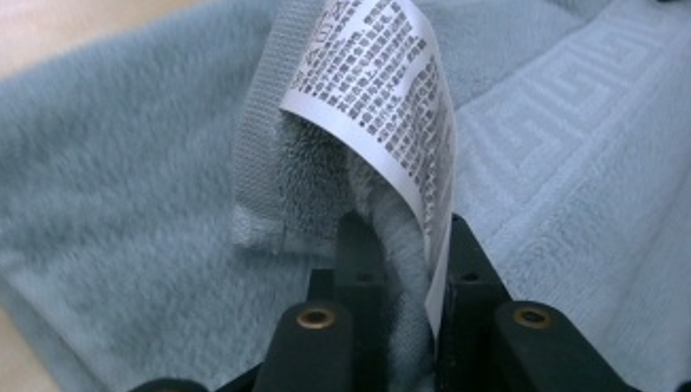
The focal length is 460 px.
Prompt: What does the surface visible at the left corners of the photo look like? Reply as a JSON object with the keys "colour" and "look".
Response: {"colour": "light beige", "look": "smooth, like a pale wooden tabletop"}

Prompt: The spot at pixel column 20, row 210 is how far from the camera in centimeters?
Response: approximately 11.0 centimeters

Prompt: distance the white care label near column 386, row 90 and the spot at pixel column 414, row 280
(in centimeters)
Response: approximately 3.6 centimeters

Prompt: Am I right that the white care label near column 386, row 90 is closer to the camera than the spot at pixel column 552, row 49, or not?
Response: yes

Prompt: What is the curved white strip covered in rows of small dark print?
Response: A care label

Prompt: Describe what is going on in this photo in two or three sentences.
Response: A black two-fingered gripper is pinching part of a soft, light blue-grey towel. A white tag covered in small dark print curls up from where it is held. The rest of the cloth is spread out behind, with a woven geometric band on the right.

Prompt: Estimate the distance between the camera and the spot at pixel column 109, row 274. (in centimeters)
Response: approximately 11.1 centimeters

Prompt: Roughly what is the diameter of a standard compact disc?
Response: About 12 centimetres

